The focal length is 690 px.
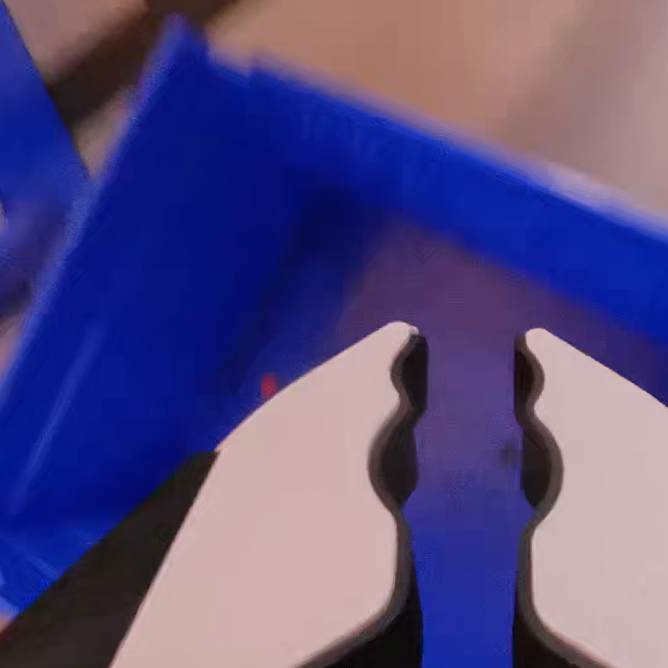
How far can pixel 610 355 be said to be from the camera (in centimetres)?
27.5

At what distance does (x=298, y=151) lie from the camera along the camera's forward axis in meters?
0.32

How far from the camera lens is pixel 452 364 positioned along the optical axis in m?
0.31

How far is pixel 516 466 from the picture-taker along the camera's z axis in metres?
0.29

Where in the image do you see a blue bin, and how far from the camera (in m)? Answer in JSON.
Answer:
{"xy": [633, 258], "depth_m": 0.207}

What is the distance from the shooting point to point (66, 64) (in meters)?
0.44

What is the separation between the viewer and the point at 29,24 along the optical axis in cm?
45.3

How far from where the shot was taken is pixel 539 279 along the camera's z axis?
0.960 feet
